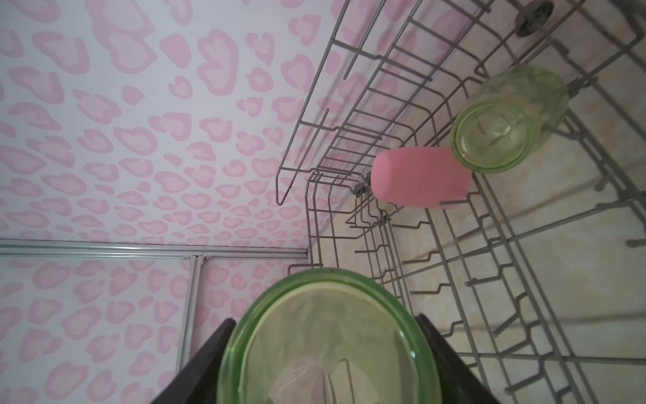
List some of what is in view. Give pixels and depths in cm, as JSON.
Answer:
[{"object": "yellow-green tumbler", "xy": [503, 119], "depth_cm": 18.8}]

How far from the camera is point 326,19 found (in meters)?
0.356

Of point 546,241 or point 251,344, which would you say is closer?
point 251,344

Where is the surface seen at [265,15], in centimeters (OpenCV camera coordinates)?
(-8.5, -26.6, 34.2)

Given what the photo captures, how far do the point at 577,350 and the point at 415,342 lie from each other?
28.9cm

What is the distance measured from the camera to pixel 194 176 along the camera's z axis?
1.824ft

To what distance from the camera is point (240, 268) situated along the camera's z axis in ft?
2.697

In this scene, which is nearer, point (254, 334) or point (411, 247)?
point (254, 334)

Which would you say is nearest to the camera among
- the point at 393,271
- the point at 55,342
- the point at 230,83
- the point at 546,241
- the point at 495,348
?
the point at 546,241

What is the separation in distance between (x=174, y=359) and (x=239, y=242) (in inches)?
13.77

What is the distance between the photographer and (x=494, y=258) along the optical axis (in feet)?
0.981

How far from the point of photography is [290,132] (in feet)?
1.654

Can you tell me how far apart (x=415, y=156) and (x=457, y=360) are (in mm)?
237

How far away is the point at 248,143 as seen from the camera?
1.672 feet

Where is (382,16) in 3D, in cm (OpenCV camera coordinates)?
(9.8, -28.2, 36.3)

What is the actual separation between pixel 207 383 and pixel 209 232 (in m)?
0.743

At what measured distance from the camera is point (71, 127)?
423mm

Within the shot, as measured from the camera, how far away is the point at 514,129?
185mm
